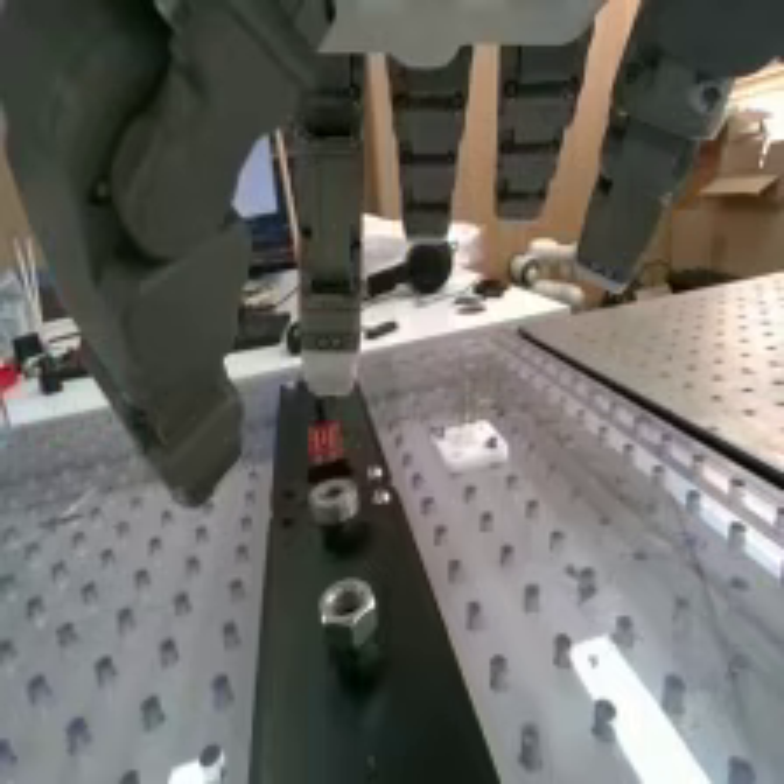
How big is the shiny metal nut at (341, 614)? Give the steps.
Real size ≈ 1.9 cm
Opposite edges: (320, 614), (376, 614)
Size in pixels = 376 − 320 = 56 px
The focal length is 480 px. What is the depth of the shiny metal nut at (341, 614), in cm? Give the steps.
Distance from the camera = focal length × real size ÷ size in pixels = 480 × 1.9 ÷ 56 = 16.3 cm
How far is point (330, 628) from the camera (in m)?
0.161
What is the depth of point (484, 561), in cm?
21.8
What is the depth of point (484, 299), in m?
0.993
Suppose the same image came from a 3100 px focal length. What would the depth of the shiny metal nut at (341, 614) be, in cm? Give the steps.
Distance from the camera = focal length × real size ÷ size in pixels = 3100 × 1.9 ÷ 56 = 105.2 cm
